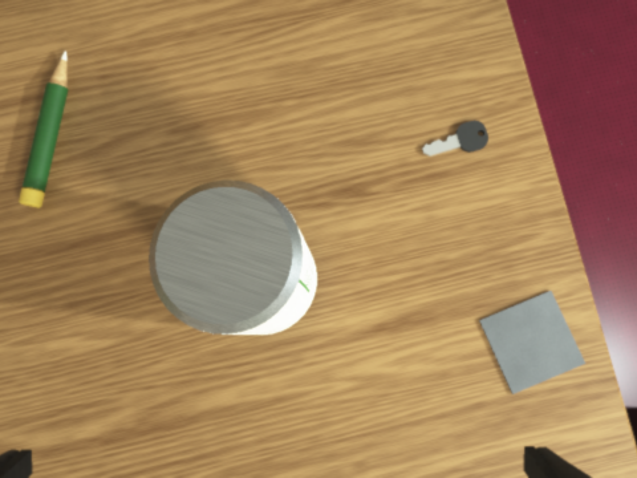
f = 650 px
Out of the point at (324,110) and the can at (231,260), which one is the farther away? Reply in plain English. The point at (324,110).
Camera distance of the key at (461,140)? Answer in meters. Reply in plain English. The key at (461,140) sits about 0.396 m away.
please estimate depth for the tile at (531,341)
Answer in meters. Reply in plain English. Roughly 0.378 m.
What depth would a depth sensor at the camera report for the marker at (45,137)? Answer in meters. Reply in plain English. 0.400 m, roughly.
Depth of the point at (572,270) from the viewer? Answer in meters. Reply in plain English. 0.385 m, roughly.
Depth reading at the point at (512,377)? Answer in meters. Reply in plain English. 0.376 m.
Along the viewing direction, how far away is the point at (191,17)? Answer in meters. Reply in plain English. 0.420 m, roughly.
